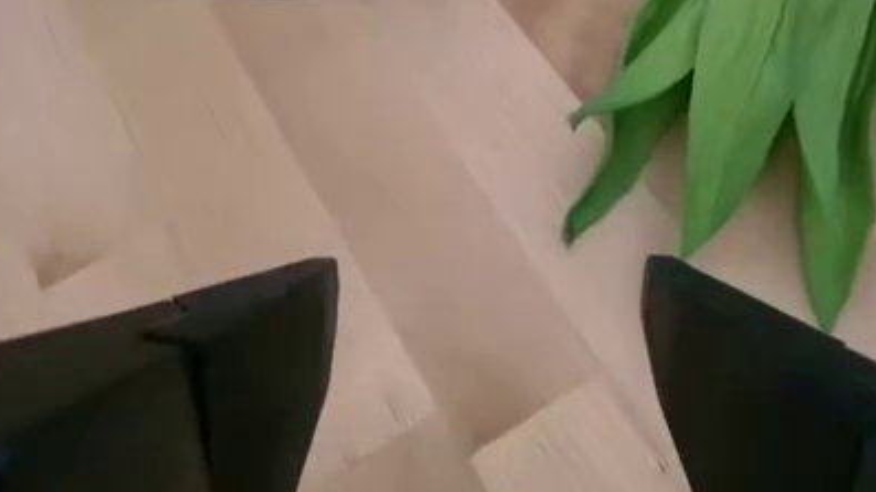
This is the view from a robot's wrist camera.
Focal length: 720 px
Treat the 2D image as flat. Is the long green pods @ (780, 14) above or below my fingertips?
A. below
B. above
B

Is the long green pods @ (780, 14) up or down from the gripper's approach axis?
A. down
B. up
B

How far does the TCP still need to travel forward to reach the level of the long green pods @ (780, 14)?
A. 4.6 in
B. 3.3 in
A

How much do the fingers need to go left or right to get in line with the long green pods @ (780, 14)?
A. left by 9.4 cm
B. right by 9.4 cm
B

